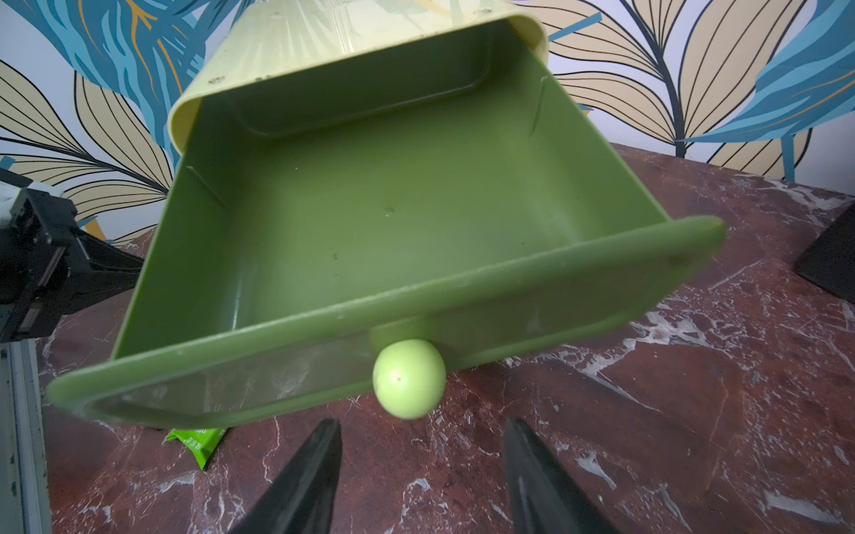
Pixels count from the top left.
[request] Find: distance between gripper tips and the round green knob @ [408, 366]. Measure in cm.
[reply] 2.5
